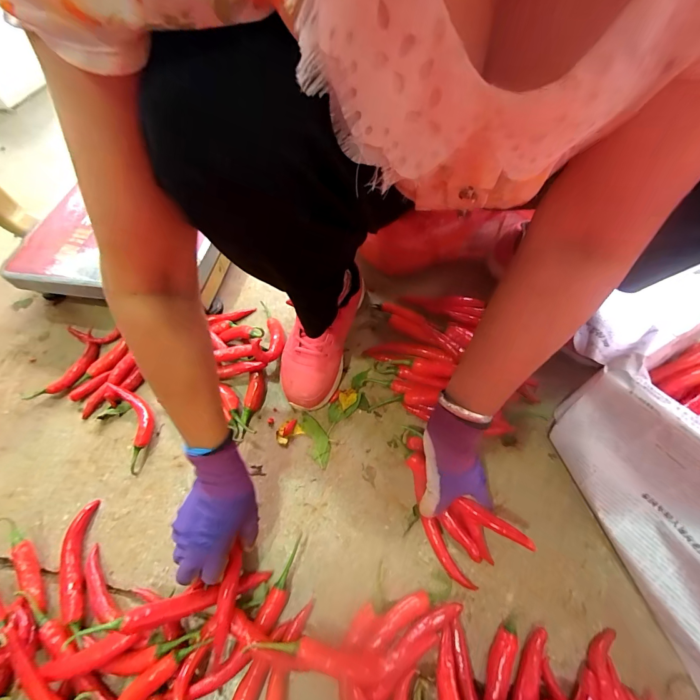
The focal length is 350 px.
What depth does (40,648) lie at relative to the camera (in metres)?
0.379

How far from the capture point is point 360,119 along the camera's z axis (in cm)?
15.8

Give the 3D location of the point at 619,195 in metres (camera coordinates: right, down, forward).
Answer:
(0.169, -0.097, 0.218)

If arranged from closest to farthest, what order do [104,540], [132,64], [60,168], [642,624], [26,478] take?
1. [132,64]
2. [642,624]
3. [104,540]
4. [26,478]
5. [60,168]

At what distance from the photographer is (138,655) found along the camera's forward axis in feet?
1.156

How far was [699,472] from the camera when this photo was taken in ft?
1.042

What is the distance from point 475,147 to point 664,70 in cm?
8.5

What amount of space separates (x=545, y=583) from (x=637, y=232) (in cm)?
37.0

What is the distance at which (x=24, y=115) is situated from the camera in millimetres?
1111

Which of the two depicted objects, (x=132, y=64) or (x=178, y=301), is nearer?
(x=132, y=64)

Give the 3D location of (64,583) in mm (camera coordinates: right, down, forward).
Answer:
(-325, 266, 395)

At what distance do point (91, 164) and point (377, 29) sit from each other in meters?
0.192

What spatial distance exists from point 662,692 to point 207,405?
519 millimetres

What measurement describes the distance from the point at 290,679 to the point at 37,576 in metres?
0.318

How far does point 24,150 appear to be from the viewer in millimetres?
1027

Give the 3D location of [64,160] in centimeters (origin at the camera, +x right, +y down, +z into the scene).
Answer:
(-95.7, -63.5, 116.1)

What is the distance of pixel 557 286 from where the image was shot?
0.265m

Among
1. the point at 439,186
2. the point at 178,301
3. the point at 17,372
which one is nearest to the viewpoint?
the point at 439,186

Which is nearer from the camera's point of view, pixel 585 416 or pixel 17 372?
pixel 585 416

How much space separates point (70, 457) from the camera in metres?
0.492

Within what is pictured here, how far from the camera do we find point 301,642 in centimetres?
34.3

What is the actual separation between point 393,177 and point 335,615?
43.2cm

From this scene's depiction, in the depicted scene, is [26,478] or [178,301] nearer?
[178,301]
